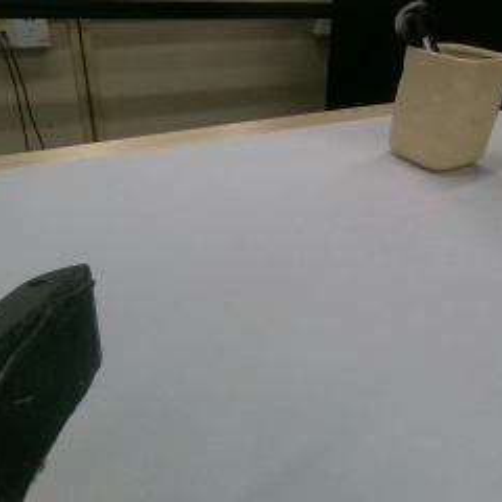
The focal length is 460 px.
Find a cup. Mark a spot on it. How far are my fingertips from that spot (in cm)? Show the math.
Where the fingertips would meet: at (305, 281), depth ≈ 11.4 cm
Cup: at (448, 103), depth ≈ 41.9 cm
Forward = object depth - fingertip depth = 41.9 - 11.4 = 30.5 cm
Right of the fingertips ≈ 15.9 cm
Down from the fingertips ≈ -14.4 cm
Distance = √(forward² + right² + down²) = √(30.5² + 15.9² + (-14.4)²) = 37.3 cm
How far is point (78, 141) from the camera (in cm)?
149.6
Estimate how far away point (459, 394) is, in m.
0.22
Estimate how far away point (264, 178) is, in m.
0.42
